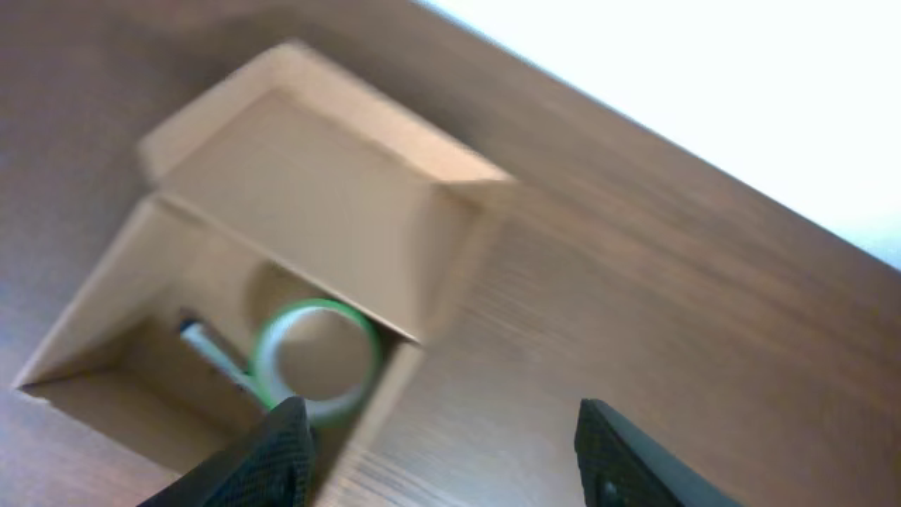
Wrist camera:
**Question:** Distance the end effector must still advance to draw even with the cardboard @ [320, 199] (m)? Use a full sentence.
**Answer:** The approach depth from the fingertips to the cardboard @ [320, 199] is about 0.243m.

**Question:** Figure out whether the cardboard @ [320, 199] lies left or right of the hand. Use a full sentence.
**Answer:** In the photo, the cardboard @ [320, 199] is found to the left of the gripper.

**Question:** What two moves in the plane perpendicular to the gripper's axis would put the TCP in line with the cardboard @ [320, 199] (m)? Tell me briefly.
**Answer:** Shift 0.093m to the left and 0.031m down.

